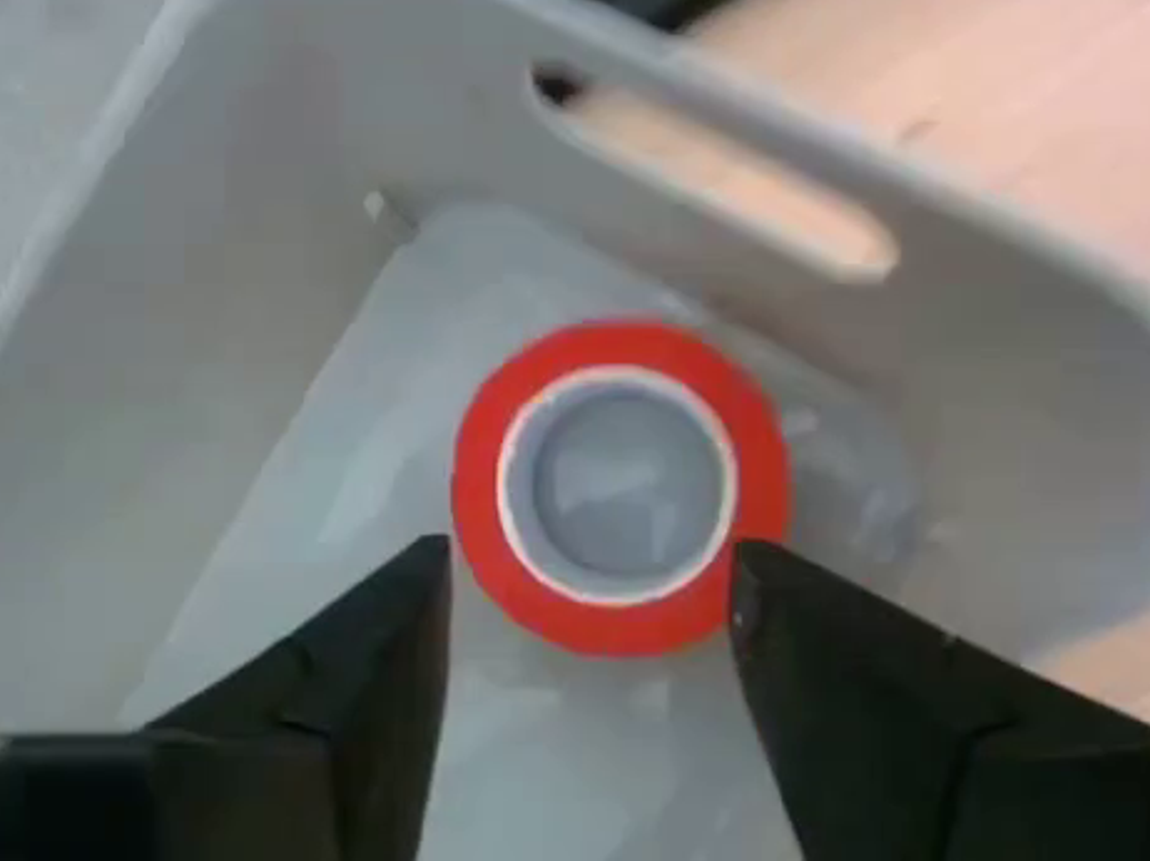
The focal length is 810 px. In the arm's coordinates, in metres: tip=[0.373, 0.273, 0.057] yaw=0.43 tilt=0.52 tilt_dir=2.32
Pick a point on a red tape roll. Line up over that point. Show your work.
Red tape roll: pixel (621, 484)
Spot straight below the gripper: (598, 557)
Gap right in the image ≈ 0.004 m
Gap up in the image ≈ 0.013 m
Image right, in the arm's axes = (cos(yaw), sin(yaw)) = (cos(0.43), sin(0.43)) = (0.909, 0.417)
Image up, in the arm's axes = (-sin(yaw), cos(yaw)) = (-0.417, 0.909)
Move = gap right × image right + gap up × image up = 0.004 × (0.909, 0.417) + 0.013 × (-0.417, 0.909) = (-0.002, 0.013) m
New position = tip + move = (0.373, 0.273) + (-0.002, 0.013) = (0.371, 0.286) m
Distance to move = √((-0.002)² + 0.013²) = 0.013 m
Lined up already (within 0.02 m)? 0.013 < 0.02, so yes
